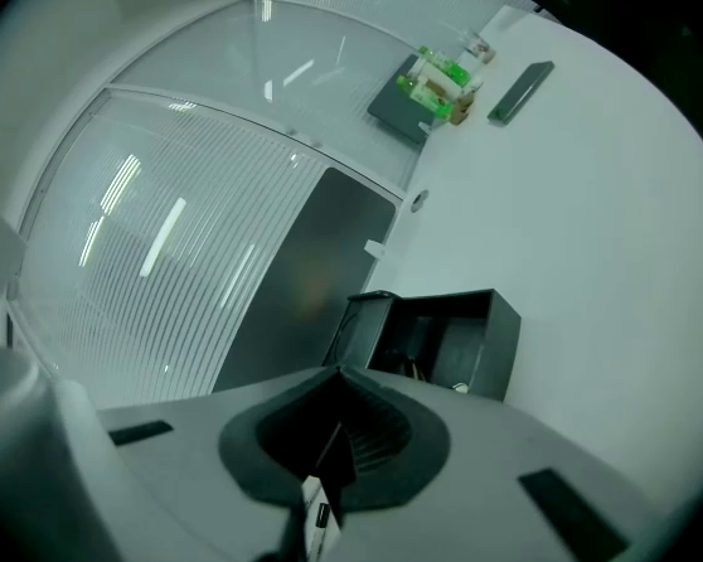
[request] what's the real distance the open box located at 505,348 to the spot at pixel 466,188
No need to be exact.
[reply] 283 millimetres
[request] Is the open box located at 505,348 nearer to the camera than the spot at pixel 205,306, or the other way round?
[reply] The open box located at 505,348
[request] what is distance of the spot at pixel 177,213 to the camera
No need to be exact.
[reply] 395 millimetres
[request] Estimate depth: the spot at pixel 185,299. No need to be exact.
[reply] 400 millimetres
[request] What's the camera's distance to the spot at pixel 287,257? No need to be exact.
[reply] 449 millimetres
